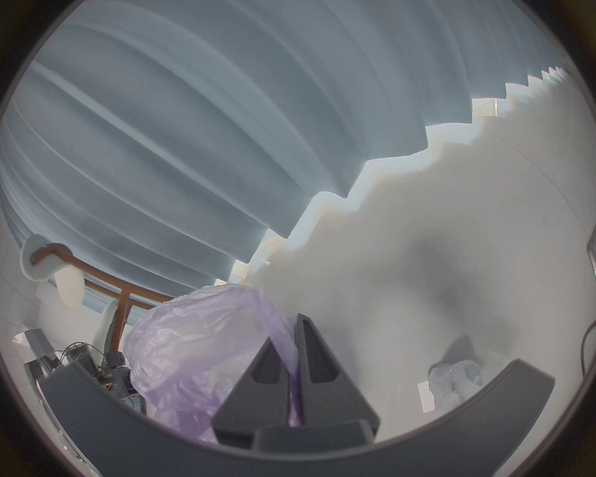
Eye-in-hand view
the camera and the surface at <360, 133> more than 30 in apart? No
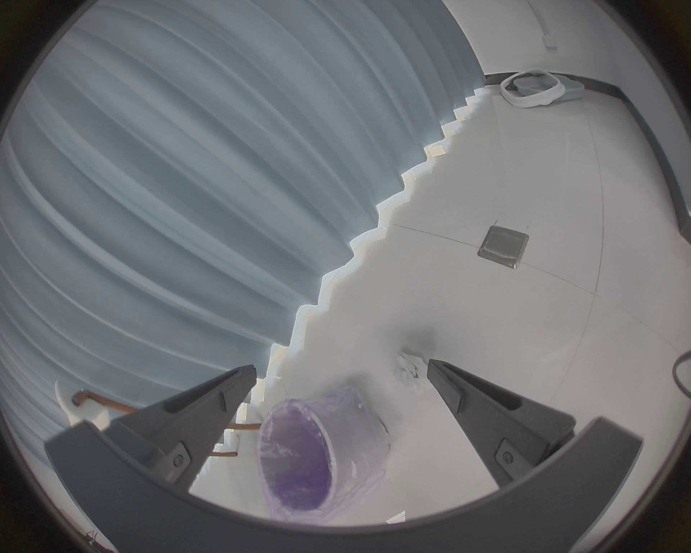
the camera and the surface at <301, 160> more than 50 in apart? No
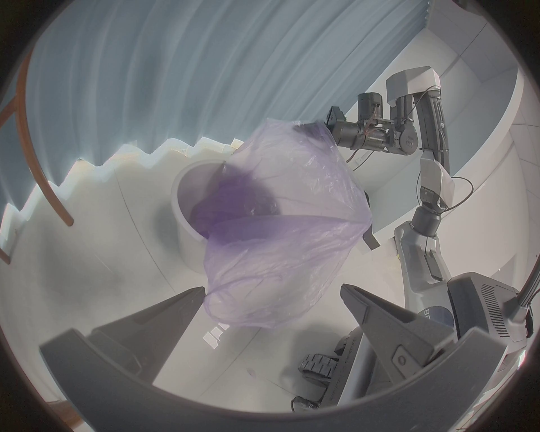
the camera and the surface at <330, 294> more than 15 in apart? Yes
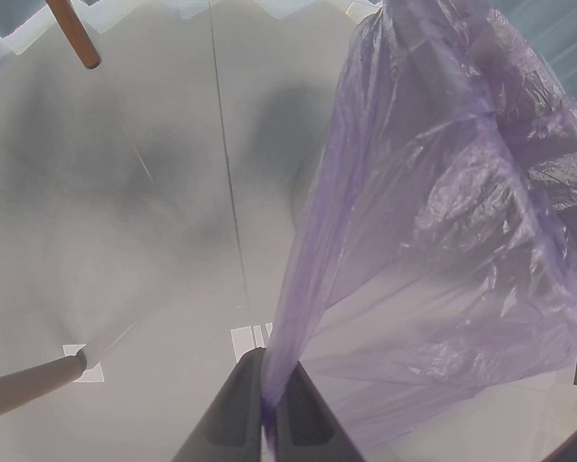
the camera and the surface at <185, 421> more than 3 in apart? Yes
